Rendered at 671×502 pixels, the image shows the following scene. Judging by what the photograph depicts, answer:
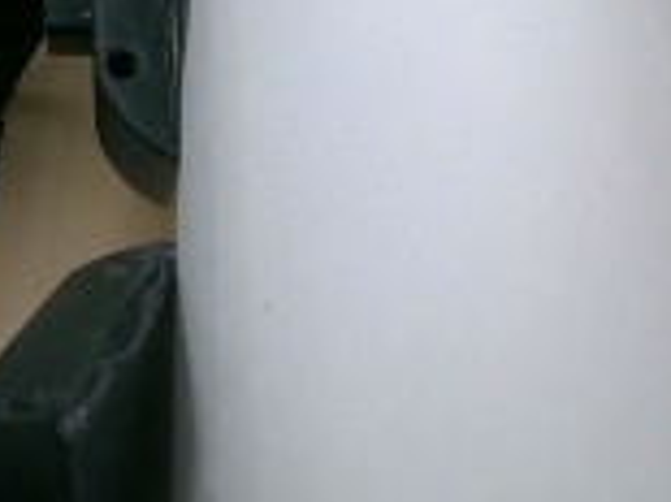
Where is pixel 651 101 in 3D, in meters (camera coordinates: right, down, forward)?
(0.027, -0.013, 0.079)

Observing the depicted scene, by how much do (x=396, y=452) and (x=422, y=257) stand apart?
15mm

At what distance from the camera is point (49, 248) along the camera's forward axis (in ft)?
1.039

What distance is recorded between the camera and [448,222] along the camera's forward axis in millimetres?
71

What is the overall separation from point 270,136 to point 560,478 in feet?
0.124

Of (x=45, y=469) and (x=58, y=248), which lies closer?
(x=45, y=469)

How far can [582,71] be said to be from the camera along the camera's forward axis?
7.7 centimetres

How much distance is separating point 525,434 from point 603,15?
1.53 inches

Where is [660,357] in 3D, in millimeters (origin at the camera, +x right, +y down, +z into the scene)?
(24, 8, 68)

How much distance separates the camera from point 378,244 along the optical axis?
72 millimetres

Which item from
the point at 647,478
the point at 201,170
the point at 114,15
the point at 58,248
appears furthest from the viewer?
the point at 58,248

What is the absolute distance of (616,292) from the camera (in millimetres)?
69

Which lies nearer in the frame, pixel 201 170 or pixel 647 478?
pixel 647 478

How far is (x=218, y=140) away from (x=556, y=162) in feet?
0.102

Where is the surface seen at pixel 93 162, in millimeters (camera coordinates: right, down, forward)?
(-86, -32, 340)

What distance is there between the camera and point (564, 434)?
63 millimetres

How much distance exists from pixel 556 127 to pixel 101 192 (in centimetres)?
27.3

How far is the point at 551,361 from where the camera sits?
0.066 meters

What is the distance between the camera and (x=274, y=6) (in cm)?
8.7

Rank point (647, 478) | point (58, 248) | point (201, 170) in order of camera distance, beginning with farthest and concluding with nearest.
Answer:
1. point (58, 248)
2. point (201, 170)
3. point (647, 478)

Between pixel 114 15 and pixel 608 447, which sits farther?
pixel 114 15

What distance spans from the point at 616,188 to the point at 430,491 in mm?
28

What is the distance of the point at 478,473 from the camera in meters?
0.063
